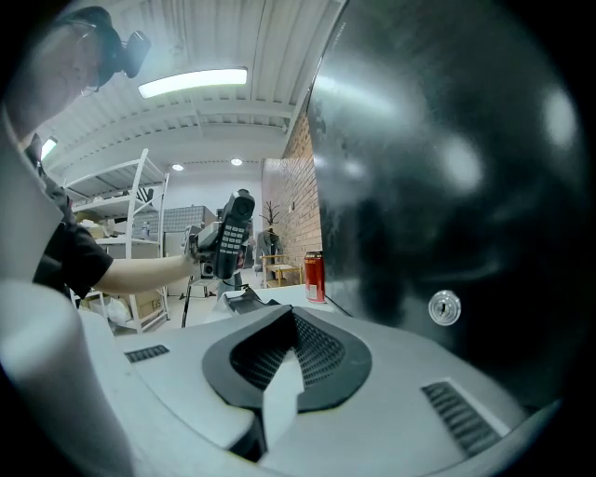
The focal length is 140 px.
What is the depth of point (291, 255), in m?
1.977
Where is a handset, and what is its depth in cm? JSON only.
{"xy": [238, 209], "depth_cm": 23.0}
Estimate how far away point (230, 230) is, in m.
0.251
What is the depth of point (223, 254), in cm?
26.5
